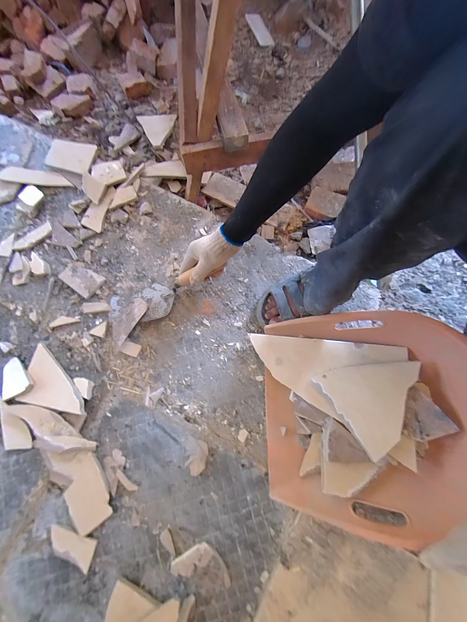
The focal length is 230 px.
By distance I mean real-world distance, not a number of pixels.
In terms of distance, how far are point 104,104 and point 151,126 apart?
0.849ft

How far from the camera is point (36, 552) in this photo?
1.574 ft

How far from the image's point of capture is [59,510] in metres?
0.492

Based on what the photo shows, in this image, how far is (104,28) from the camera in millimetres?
863

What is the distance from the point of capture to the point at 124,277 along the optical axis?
622 millimetres

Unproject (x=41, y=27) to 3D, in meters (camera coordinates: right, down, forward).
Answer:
(-0.718, -1.058, 0.858)

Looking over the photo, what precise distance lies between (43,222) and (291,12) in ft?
4.715

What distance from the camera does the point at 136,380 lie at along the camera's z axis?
0.557m

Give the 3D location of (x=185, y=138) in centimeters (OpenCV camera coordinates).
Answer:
(-12.1, -43.2, 57.4)

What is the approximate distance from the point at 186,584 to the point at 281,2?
2.160m

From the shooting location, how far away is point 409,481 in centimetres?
45.6

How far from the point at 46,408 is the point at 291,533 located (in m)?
0.594

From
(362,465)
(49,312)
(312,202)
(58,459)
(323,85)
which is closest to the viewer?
(323,85)

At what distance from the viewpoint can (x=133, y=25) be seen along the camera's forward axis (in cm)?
85.5

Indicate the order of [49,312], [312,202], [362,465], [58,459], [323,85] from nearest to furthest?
[323,85], [362,465], [58,459], [49,312], [312,202]

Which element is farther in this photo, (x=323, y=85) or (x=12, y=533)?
(x=12, y=533)

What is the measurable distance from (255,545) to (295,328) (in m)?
0.452

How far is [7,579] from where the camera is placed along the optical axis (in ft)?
1.541

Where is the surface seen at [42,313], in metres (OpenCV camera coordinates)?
(-0.497, 0.006, 0.599)

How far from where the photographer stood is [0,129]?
0.738m

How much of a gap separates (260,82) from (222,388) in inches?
47.72

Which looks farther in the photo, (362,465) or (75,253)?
(75,253)

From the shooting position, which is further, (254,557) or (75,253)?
(75,253)
